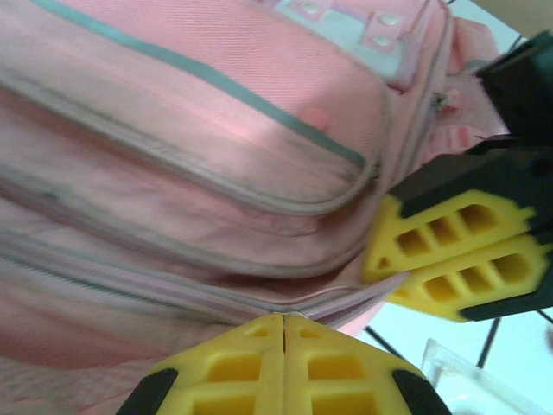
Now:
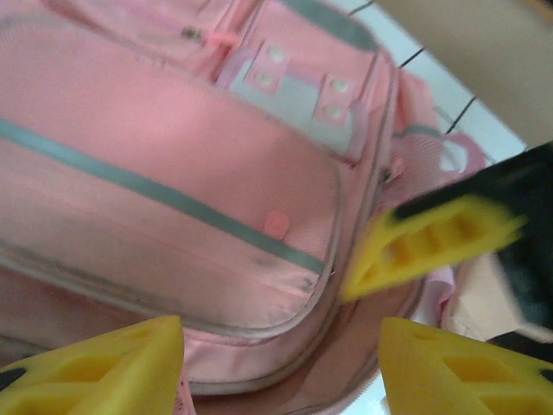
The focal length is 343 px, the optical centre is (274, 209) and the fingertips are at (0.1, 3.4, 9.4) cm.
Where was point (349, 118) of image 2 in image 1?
[398, 47]
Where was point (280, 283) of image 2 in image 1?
[317, 167]
